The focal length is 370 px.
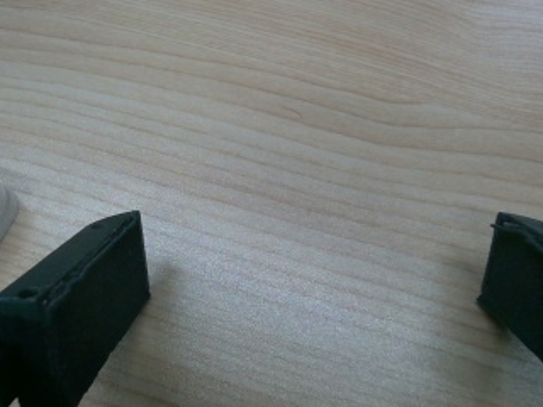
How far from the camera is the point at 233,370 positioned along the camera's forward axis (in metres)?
0.089

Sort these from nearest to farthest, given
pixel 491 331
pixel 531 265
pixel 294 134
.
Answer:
pixel 531 265 < pixel 491 331 < pixel 294 134

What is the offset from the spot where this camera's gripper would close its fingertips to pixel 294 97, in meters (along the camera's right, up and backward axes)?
(-0.004, 0.043, -0.015)

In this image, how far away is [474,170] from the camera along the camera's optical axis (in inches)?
4.41

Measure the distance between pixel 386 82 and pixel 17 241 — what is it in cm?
12.7

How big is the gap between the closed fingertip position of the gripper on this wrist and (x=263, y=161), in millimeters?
24

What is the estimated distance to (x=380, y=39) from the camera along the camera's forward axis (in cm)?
13.9

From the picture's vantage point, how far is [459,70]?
131 millimetres

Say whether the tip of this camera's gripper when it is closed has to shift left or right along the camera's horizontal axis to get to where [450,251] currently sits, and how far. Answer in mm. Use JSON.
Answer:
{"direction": "right", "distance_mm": 38}

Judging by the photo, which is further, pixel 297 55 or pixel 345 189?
pixel 297 55

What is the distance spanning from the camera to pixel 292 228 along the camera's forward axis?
105mm

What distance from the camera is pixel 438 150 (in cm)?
11.6

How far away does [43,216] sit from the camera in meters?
0.110

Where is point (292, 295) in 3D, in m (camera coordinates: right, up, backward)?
(0.006, -0.024, -0.097)

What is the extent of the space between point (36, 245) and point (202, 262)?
0.048 meters

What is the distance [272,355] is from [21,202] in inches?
3.42

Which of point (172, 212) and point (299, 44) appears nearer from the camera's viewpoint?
point (172, 212)

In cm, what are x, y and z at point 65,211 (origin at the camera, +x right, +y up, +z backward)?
(-6.1, -0.2, -11.0)

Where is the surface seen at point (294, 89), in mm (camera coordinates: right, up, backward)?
(8, 40, -129)

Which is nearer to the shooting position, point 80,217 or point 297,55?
point 80,217

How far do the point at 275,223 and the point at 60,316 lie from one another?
6.1cm

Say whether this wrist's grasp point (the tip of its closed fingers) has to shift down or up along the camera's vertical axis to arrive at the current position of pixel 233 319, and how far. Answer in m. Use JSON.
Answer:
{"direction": "down", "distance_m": 0.023}

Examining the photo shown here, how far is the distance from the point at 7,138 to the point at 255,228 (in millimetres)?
89

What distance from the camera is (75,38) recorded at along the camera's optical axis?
0.145 metres

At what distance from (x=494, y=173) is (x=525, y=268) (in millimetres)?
51

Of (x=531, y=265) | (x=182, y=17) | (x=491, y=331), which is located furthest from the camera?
(x=182, y=17)

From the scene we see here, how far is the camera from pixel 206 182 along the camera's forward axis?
11.3 centimetres
